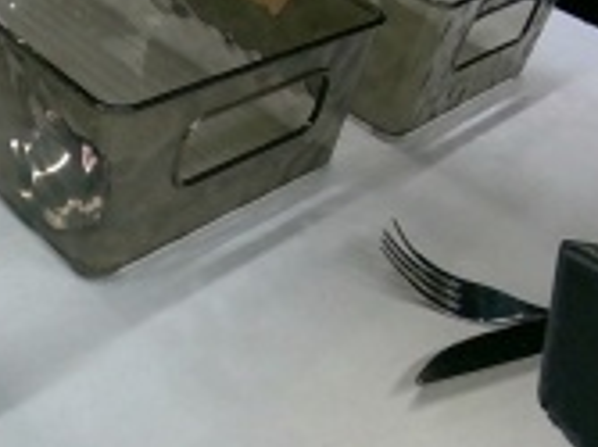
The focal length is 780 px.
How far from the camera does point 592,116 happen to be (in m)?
0.484

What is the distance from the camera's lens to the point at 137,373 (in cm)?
25.6

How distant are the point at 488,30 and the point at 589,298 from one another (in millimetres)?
346

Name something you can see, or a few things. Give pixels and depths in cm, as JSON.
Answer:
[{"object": "fork", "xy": [449, 287], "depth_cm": 32.7}]

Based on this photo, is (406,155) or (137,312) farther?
(406,155)

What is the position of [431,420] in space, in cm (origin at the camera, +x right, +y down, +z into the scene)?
(4.4, 6.8, 27.4)

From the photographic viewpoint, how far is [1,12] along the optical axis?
0.409 meters

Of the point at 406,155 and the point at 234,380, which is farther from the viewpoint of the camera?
the point at 406,155

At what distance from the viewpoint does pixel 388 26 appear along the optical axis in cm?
38.2

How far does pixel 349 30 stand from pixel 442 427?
0.156m

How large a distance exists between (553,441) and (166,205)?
0.522 feet

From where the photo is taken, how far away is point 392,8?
0.375m

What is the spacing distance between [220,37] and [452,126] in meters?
0.135

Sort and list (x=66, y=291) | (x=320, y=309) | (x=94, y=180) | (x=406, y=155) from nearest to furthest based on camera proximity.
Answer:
(x=94, y=180)
(x=66, y=291)
(x=320, y=309)
(x=406, y=155)

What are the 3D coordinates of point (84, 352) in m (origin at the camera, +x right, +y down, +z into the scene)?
(-0.073, 0.044, 0.256)

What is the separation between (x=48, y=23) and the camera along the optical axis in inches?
16.22

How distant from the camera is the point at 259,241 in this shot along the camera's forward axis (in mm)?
323

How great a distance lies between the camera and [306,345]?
0.937ft
